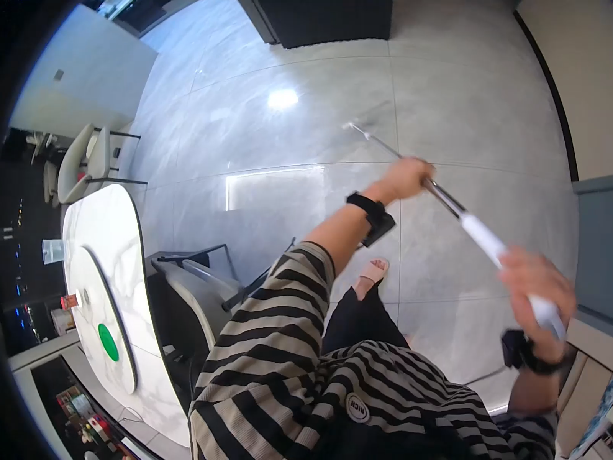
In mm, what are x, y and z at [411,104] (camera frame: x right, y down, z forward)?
(544, -711, 1077)

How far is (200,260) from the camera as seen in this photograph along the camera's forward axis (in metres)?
1.38

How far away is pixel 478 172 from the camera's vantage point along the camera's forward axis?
1.02 m

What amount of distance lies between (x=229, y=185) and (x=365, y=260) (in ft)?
2.96

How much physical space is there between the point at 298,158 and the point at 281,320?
1.13 metres

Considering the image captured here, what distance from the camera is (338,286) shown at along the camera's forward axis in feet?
4.01

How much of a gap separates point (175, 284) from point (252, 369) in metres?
0.59

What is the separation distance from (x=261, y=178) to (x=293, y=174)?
192mm

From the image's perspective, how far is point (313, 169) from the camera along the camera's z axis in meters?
1.22

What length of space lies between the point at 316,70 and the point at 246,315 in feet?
4.80

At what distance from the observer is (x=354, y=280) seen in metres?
1.17

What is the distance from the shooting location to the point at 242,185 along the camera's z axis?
1.34 metres

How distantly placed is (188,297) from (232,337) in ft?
1.59

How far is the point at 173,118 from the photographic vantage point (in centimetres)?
146.9

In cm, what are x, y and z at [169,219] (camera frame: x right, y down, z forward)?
(-99.6, -8.9, 149.2)

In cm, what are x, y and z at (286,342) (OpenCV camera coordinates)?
(-2.0, 9.6, 18.7)

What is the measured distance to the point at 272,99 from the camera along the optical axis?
4.235 ft

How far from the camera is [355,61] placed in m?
1.15
